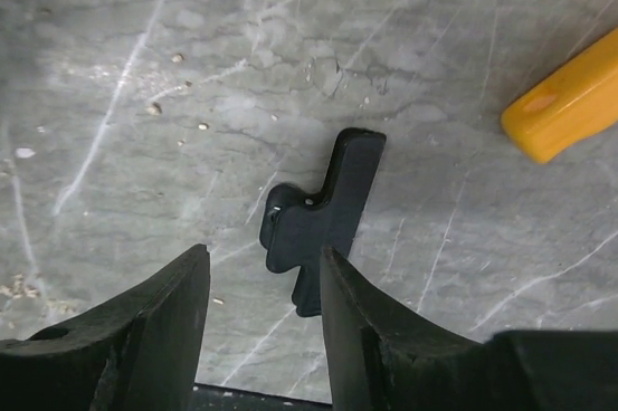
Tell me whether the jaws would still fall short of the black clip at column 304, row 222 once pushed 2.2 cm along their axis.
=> yep
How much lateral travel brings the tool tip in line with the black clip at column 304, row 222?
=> right by 1.6 cm
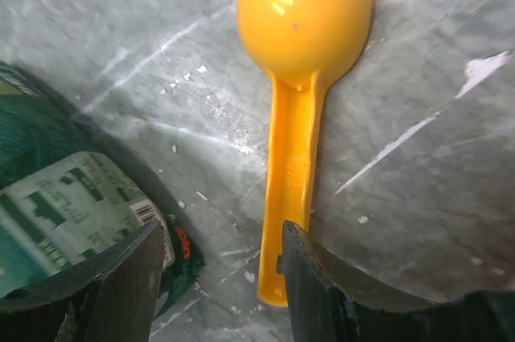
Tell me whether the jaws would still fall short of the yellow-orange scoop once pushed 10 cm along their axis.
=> nope
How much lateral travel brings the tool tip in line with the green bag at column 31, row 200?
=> left by 8.5 cm
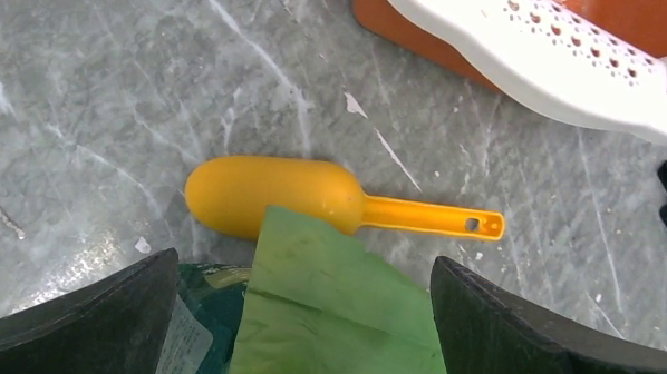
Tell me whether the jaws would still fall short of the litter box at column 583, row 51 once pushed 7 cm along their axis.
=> yep
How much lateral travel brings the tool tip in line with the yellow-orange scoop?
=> left by 5.3 cm
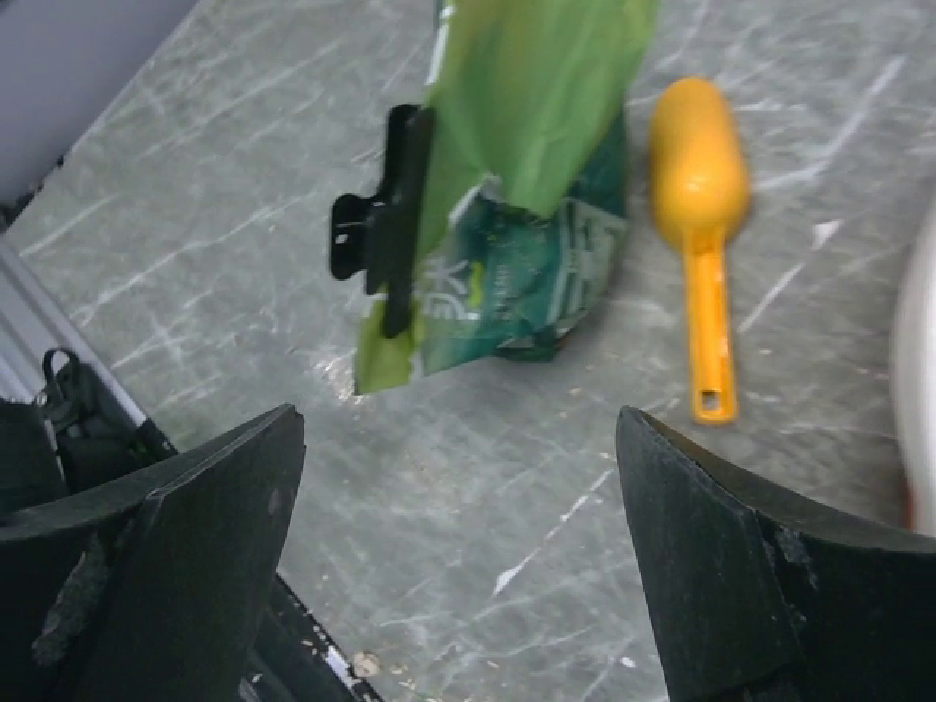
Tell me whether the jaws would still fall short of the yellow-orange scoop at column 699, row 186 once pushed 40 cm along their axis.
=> nope
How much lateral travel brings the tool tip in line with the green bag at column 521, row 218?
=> right by 2.6 cm
